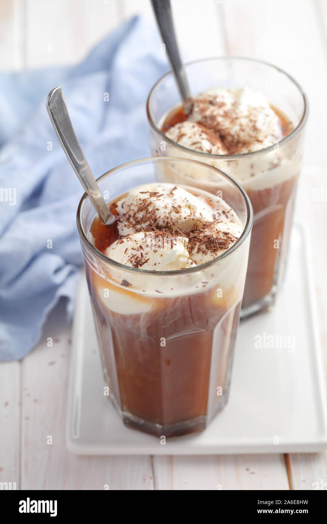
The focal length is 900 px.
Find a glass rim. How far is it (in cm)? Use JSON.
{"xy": [173, 271], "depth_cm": 42.5}
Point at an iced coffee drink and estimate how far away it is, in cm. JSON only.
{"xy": [165, 295], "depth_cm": 43.6}
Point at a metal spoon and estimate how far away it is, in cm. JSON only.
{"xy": [75, 152], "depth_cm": 45.0}
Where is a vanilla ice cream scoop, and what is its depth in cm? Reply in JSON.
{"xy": [160, 209], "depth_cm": 46.7}
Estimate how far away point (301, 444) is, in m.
0.51
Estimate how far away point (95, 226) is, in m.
0.48
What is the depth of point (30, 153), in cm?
67.6
